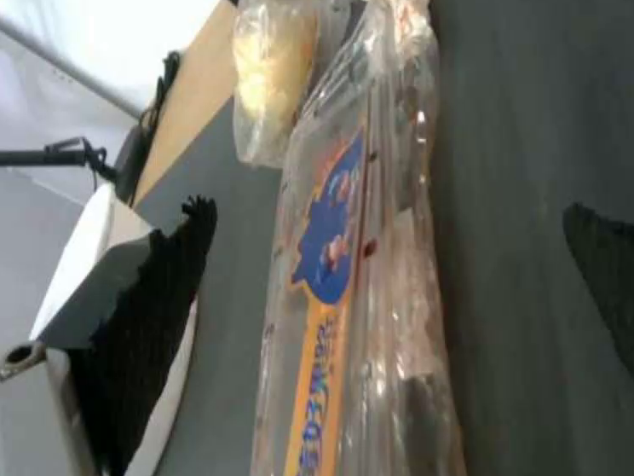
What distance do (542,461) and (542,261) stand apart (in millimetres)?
55

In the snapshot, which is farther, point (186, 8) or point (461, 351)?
point (186, 8)

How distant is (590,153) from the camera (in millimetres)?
151

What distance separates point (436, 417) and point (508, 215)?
0.07m

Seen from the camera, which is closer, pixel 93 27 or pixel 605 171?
pixel 605 171

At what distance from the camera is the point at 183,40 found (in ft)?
2.81

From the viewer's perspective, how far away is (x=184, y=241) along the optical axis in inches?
4.15

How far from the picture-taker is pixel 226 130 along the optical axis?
469 mm

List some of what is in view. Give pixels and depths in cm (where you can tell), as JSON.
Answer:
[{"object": "beige ball", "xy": [271, 78], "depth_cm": 31.0}, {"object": "tray", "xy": [361, 283]}]

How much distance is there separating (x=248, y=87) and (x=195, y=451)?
8.09 inches

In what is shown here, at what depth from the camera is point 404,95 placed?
19.9 centimetres

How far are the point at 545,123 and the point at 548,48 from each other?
3.0cm

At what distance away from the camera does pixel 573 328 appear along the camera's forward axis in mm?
138

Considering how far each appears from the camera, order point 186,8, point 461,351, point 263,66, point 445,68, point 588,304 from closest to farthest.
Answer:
point 588,304 < point 461,351 < point 445,68 < point 263,66 < point 186,8

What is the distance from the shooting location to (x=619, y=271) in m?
0.09

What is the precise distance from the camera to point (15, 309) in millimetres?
1088

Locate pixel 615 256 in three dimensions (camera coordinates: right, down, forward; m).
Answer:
(0.074, 0.003, 0.095)

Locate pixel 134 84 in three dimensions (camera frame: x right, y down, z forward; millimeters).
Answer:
(-414, -264, 972)
